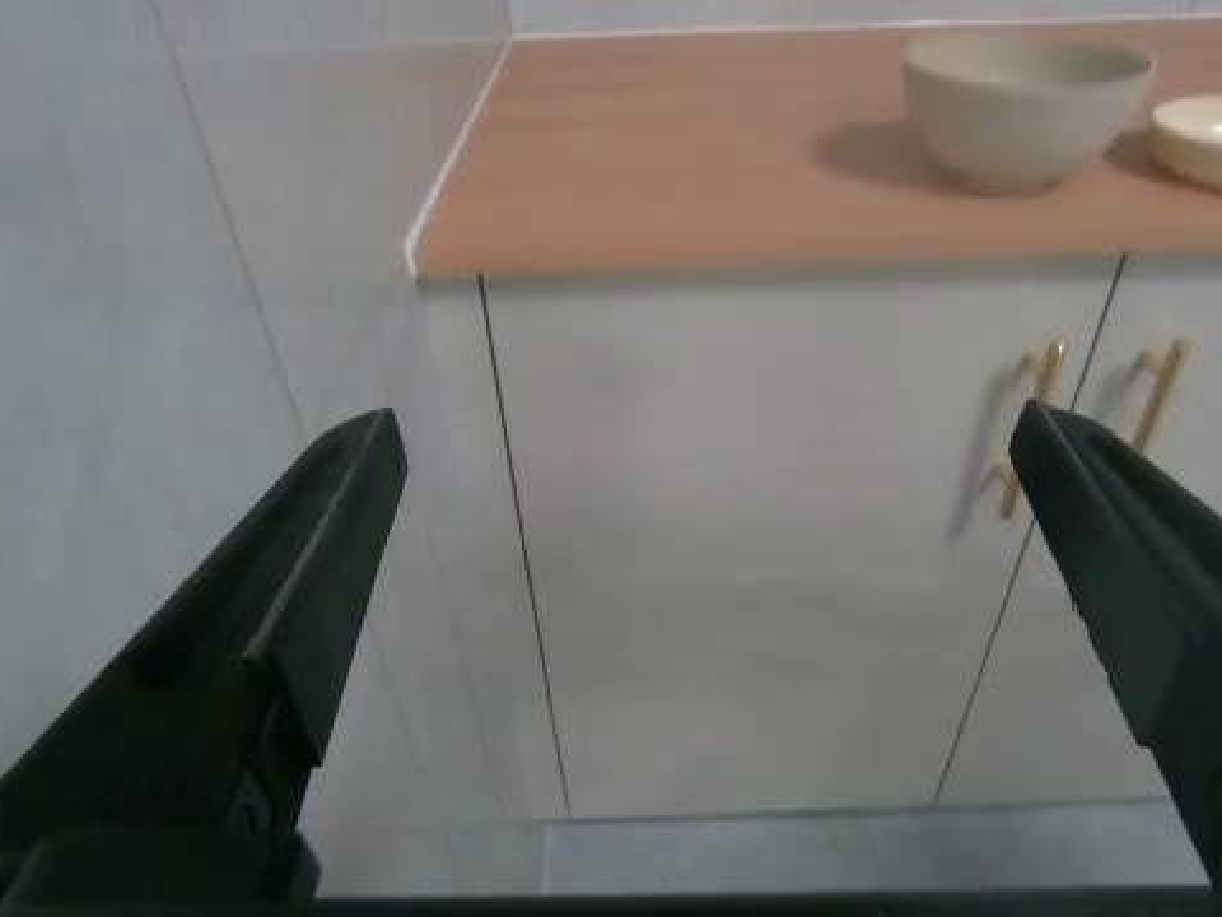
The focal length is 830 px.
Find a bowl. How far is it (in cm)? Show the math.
Location: (1024, 103)
Endpoints: (906, 106), (1124, 126)
Apparent size = √((1124 − 906)² + (126 − 106)²) = 219 px
True size ≈ 11.9 cm
Depth = focal length × true size / apparent size = 830 × 11.9 / 219 = 45.1 cm
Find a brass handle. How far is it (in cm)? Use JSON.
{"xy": [1167, 360], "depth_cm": 51.6}
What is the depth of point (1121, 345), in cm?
52.1
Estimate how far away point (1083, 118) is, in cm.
44.7
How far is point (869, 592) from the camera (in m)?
0.654
